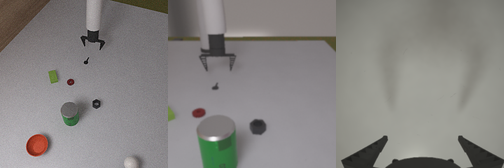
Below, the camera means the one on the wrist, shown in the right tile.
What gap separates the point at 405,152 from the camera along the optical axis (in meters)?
0.157

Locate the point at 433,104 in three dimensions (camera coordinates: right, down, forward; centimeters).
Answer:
(1.8, 2.8, 15.1)

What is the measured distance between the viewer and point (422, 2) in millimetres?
143

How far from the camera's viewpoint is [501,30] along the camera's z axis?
0.139 m

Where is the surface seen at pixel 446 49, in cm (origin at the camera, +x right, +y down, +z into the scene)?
(3.7, -4.7, 14.6)

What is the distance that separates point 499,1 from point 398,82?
23.8 cm

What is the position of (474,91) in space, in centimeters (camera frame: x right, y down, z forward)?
(7.8, 1.0, 14.7)

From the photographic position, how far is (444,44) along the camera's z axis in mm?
146

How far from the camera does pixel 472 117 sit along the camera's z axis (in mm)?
149

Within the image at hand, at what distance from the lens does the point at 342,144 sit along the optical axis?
0.164 m

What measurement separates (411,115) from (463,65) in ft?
0.333

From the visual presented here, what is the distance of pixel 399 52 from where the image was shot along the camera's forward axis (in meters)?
0.149

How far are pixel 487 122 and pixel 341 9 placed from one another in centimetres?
33.7

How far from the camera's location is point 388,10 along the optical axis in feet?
0.481

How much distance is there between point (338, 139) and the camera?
16.4 cm

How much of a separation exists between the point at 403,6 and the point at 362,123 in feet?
0.646
